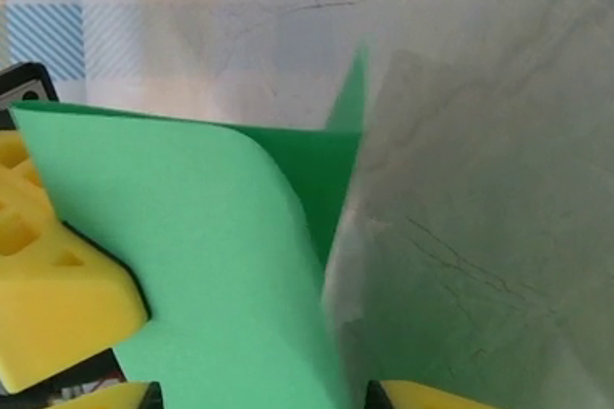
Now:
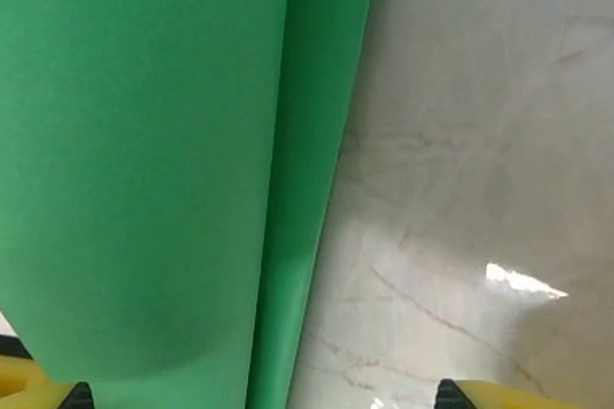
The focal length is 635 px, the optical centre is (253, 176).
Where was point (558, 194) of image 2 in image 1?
[592, 377]
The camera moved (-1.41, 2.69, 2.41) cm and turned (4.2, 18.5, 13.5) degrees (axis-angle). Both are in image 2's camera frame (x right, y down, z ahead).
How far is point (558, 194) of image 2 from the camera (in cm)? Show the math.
In image 1: (592, 377)
Lens distortion: small
Without the rotation = (592, 377) rotated by (-4.2, -18.5, -13.5) degrees = (404, 348)
Disparity in x = 404 - 558 = -154 px
Pixels from centre = 404 - 253 = 151 px
Depth = (focal length * move right - pixels from centre * move ahead) / disparity = (635 * (-1.41) - 151 * 2.41) / (-154) = (-895.35 - 363.91) / (-154) = -1259.26 / (-154) = 8.2 cm
